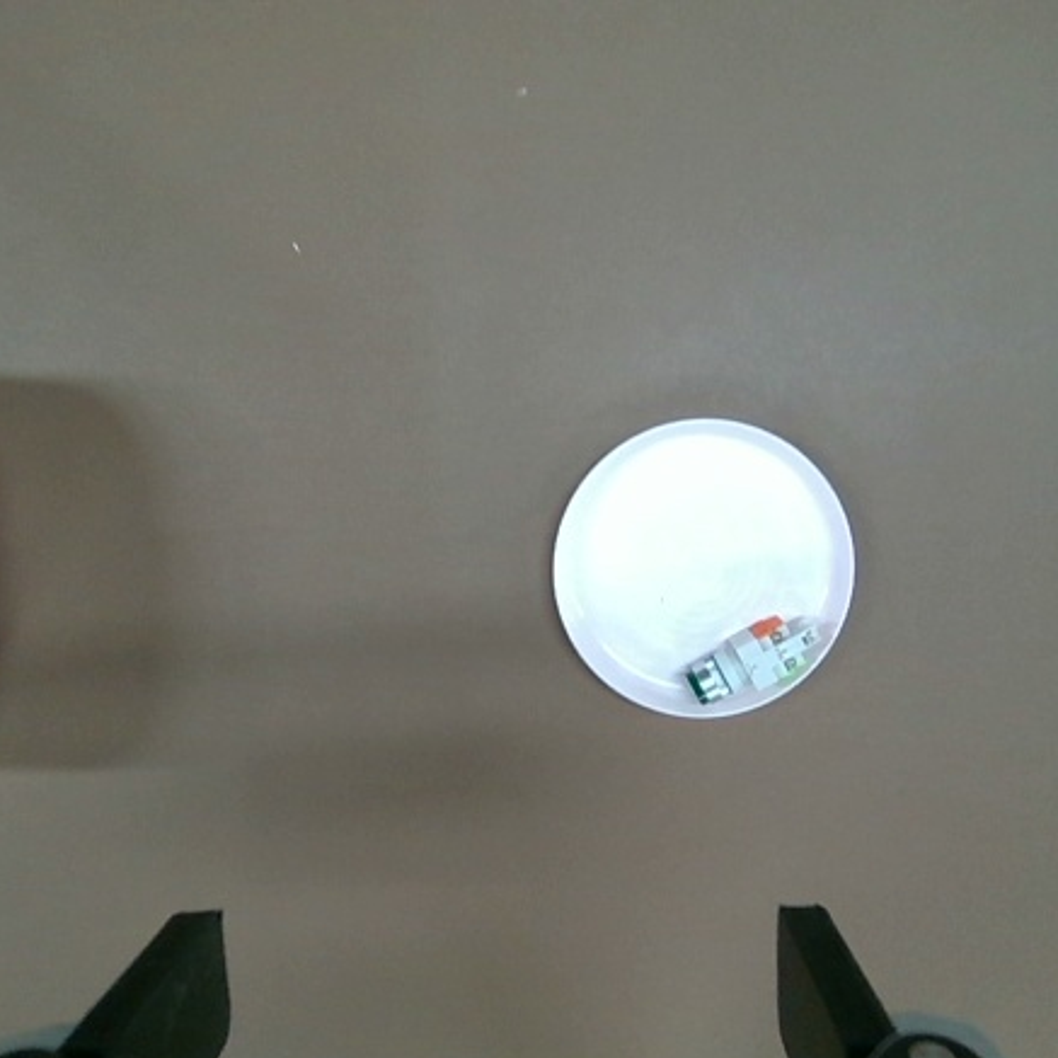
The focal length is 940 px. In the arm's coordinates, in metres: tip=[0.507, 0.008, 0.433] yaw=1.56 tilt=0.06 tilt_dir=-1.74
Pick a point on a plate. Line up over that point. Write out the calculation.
Plate: pixel (708, 531)
Where the gripper would land: (582, 607)
Offset right in the image ~ 0.078 m
Offset up in the image ~ 0.047 m
Image right, in the arm's axes = (cos(yaw), sin(yaw)) = (cos(1.56), sin(1.56)) = (0.011, 1.000)
Image up, in the arm's axes = (-sin(yaw), cos(yaw)) = (-1.000, 0.011)
Move = offset right * image right + offset up * image up = 0.078 * (0.011, 1.000) + 0.047 * (-1.000, 0.011) = (-0.046, 0.079) m
Target = tip + move = (0.507, 0.008) + (-0.046, 0.079) = (0.461, 0.087) m
Length of the move = sqrt((-0.046)**2 + 0.079**2) = 0.091 m
Lined up before the move (within 0.02 m)? 0.091 >= 0.02, so no
